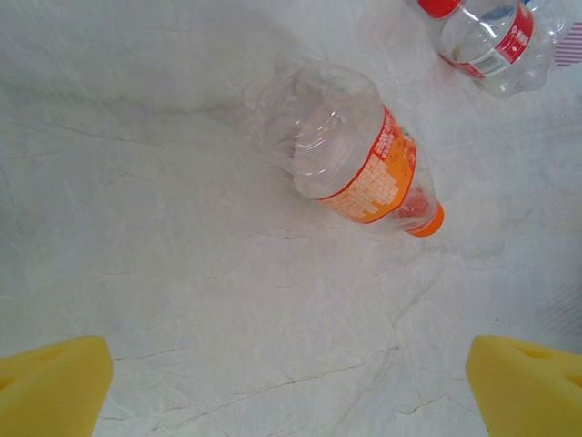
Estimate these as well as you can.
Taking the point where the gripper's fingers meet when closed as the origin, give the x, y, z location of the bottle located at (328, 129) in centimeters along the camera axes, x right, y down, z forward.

(1.7, -7.3, 5.7)

